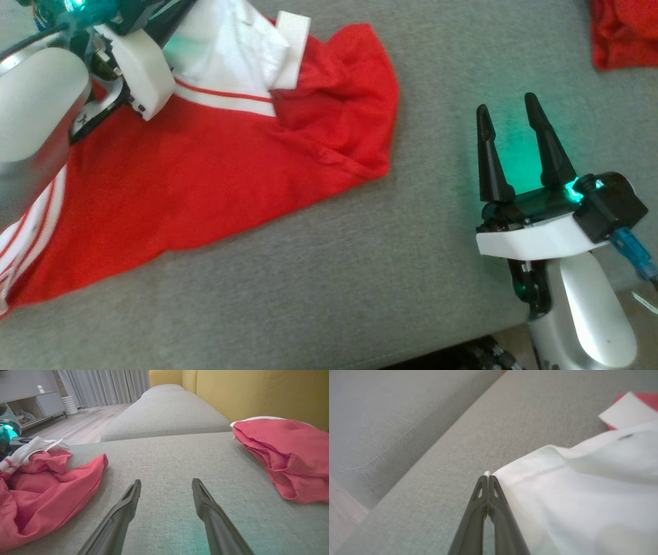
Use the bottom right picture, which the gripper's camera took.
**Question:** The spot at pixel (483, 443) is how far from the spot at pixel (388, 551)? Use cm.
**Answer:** 15.3 centimeters

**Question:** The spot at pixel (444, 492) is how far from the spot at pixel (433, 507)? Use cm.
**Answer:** 1.8 centimeters

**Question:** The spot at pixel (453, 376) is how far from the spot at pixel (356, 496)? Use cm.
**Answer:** 39.9 centimeters

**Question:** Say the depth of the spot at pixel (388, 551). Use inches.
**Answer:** 4.5 inches

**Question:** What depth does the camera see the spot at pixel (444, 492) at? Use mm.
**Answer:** 147 millimeters

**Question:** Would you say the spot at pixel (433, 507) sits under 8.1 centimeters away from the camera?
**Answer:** No

